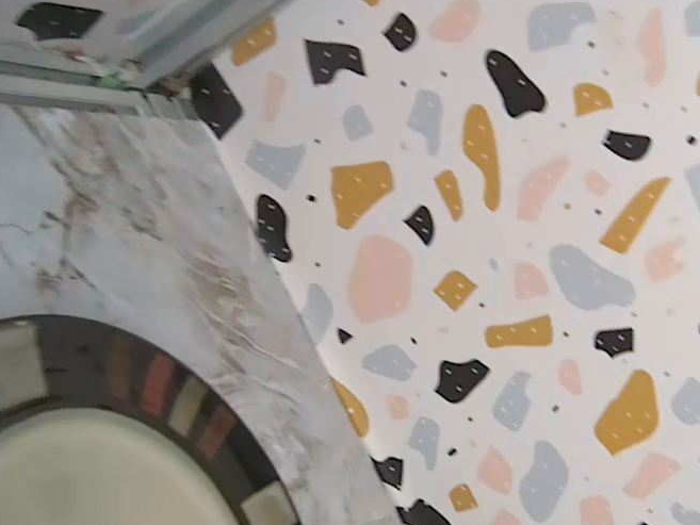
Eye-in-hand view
**Question:** Please report how much more distance separates the camera from the surface at x=665, y=320 than from the surface at x=175, y=338.
**Answer:** 91 mm

**Question:** camera to the surface at x=282, y=212 distance pls
**Answer:** 566 mm

**Question:** what depth is the surface at x=61, y=485 at
**Answer:** 271 mm

**Question:** Which of these is closer to the viewer: the surface at x=391, y=198 or the surface at x=70, y=431?
**Answer:** the surface at x=70, y=431

**Question:** Camera-to-surface at x=169, y=462 range?
**Answer:** 321 mm

